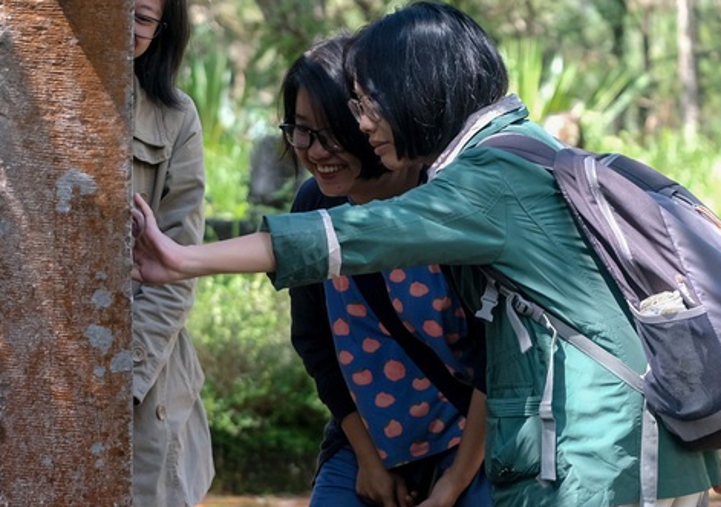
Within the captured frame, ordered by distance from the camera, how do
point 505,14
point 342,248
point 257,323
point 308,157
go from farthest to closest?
point 505,14 > point 257,323 > point 308,157 > point 342,248

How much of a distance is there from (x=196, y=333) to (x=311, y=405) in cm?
77

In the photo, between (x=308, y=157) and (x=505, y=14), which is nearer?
(x=308, y=157)

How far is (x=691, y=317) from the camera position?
9.23 feet

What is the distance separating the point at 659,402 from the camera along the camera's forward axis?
285cm

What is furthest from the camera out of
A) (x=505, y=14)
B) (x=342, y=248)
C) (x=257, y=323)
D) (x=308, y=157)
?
(x=505, y=14)

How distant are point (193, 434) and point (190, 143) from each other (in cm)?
63

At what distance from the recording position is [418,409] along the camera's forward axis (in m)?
3.32

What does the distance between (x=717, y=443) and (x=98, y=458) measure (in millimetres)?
1083

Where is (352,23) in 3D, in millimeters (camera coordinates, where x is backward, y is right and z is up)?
(-24262, -112, 3221)

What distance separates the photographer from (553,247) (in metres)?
2.95

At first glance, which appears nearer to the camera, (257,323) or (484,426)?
(484,426)

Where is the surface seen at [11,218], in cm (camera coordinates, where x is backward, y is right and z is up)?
(-301, -61, 6)

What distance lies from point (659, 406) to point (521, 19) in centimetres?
2583

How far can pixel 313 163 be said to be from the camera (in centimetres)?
331

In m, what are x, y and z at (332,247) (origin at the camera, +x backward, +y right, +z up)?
(-2.80, -0.05, 0.01)

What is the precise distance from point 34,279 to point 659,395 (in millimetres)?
1100

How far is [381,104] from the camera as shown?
3.13 metres

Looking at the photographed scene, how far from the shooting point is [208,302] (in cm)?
983

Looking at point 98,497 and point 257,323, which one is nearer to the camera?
point 98,497

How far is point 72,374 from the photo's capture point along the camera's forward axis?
3051 millimetres

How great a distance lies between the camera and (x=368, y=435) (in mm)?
3349

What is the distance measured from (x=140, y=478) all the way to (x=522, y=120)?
1.09 m
